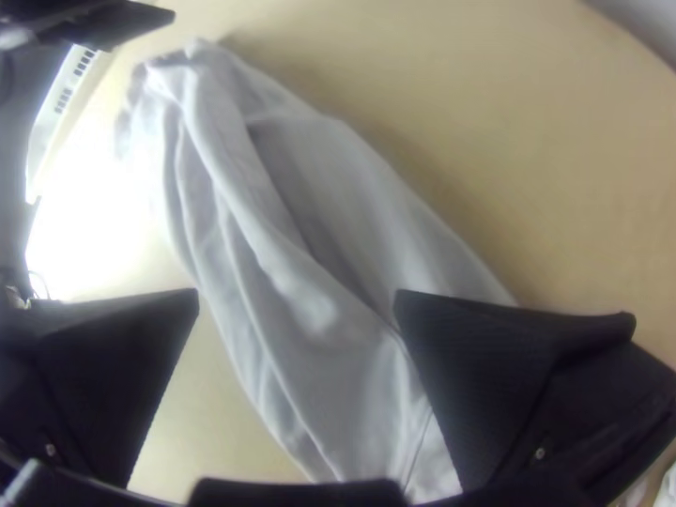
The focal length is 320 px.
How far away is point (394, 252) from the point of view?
0.163 meters

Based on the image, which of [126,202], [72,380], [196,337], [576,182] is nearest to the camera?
[72,380]

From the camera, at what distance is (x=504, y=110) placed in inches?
7.00

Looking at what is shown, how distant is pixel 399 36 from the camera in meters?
0.205

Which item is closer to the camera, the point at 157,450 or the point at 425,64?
the point at 425,64

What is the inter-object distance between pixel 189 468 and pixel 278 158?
30.4 cm

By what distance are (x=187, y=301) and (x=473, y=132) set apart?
0.617ft

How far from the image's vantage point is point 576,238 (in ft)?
0.520

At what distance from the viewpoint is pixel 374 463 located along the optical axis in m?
0.167

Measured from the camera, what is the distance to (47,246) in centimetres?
38.9

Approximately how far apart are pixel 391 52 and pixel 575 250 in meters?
0.190

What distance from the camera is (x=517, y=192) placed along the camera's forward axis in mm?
174

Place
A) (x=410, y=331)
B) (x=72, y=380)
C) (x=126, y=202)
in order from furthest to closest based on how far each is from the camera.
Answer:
(x=126, y=202), (x=410, y=331), (x=72, y=380)

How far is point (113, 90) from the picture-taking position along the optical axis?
0.348m

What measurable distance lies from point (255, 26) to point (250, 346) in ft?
0.961

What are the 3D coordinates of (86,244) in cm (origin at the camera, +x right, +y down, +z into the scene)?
(-32.5, -0.2, 32.8)

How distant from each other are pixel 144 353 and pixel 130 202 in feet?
0.958

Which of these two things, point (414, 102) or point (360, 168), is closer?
point (360, 168)

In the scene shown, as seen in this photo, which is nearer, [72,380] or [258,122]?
[72,380]

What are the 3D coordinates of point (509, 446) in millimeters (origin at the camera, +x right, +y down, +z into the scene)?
(38, 43, 53)

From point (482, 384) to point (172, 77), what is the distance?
0.928 ft

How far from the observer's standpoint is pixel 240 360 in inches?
7.98

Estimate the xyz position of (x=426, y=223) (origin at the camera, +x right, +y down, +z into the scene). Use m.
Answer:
(0.048, -0.015, 0.169)
